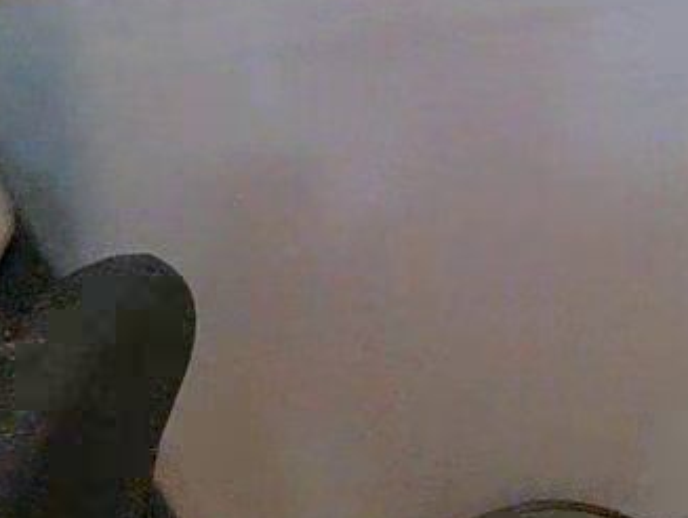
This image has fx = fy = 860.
Which is the more distant of point column 289, row 114 and point column 615, row 516? Answer: point column 615, row 516
How much larger is the depth of point column 470, row 62 than that of point column 78, row 386? Use mm. Roughly is fine. Answer: 367
Report the point-to-point distance between point column 78, row 386 and point column 146, row 34. Use mm. Roughly is fine. Answer: 383
Work out how far point column 125, row 405 is from the camera's viewpoint. Use mm. Roughly is fine. Answer: 79
What's the depth of point column 146, row 34 in this frame? Use mm. Roughly is fine. Answer: 428
